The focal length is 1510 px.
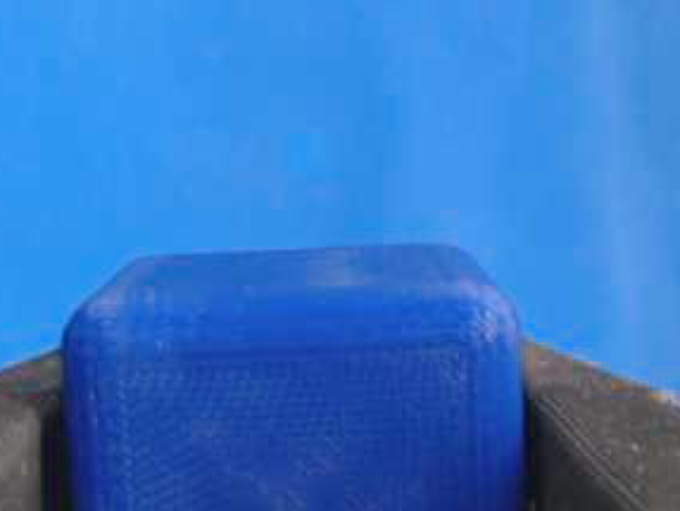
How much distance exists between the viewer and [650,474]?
113 millimetres

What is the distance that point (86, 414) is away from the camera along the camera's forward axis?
4.97 inches

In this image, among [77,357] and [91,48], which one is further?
[91,48]

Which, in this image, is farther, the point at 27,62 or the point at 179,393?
the point at 27,62

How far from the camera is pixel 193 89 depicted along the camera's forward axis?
1.365 ft

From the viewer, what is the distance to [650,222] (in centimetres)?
42.1

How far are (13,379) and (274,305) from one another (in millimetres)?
30

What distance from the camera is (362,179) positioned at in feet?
1.368

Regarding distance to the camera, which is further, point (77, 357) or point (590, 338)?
point (590, 338)

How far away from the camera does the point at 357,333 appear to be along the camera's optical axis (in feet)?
0.419

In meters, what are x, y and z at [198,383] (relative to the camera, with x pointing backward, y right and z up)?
(-0.127, -0.012, -0.011)

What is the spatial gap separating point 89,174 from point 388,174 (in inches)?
3.23

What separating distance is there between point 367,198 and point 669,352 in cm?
9.3

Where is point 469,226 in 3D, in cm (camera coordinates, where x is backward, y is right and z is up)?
(-41.8, 3.5, 0.8)

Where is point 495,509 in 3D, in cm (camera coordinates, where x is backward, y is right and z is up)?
(-13.0, 1.3, -2.2)

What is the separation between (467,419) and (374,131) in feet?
0.963

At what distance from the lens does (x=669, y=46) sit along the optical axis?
1.399 feet

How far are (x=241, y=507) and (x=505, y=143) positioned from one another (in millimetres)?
303

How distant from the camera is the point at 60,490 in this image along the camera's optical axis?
134mm

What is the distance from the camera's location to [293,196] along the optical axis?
415 millimetres
